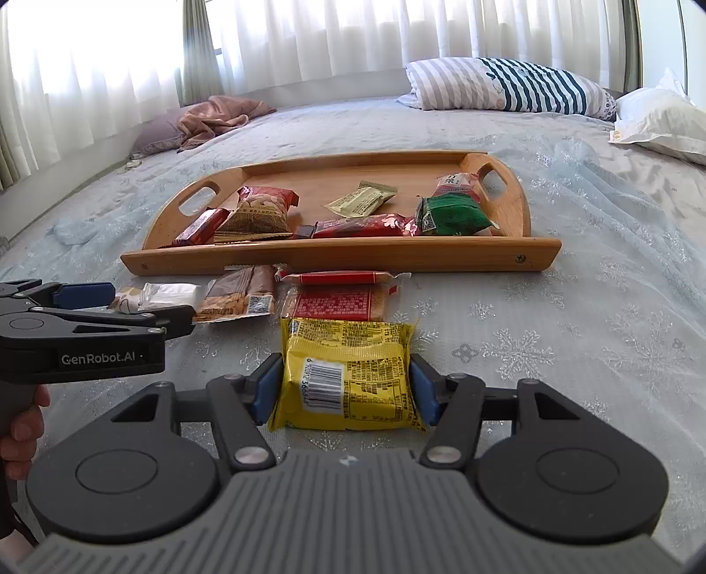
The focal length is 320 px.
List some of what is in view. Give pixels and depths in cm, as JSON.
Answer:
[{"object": "bed", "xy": [595, 309], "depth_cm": 17.1}, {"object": "wooden tray", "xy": [335, 256], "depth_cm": 22.9}]

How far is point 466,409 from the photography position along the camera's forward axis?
0.074 meters

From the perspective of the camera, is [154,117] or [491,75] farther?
[154,117]

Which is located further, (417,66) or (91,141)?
(417,66)

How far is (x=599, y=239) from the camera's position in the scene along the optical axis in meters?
0.228

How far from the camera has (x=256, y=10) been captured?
48.45 inches

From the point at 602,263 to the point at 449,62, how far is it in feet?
3.927

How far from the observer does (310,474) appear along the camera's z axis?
0.051 meters

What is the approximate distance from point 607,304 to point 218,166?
539mm

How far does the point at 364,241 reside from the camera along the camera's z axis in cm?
22.2

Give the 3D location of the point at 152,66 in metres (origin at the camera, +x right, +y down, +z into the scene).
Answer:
(-0.884, -0.962, 1.048)

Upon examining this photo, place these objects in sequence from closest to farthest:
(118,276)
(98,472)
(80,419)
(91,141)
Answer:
(98,472)
(80,419)
(118,276)
(91,141)

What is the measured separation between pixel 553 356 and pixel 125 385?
0.250 m

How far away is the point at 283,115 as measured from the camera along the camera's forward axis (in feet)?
4.114

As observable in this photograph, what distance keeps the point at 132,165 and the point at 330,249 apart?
1.124 metres

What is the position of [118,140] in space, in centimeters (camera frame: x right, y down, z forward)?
(-95.9, -58.5, 102.9)

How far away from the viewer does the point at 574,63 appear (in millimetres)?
1094

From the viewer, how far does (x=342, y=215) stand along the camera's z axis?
0.927ft
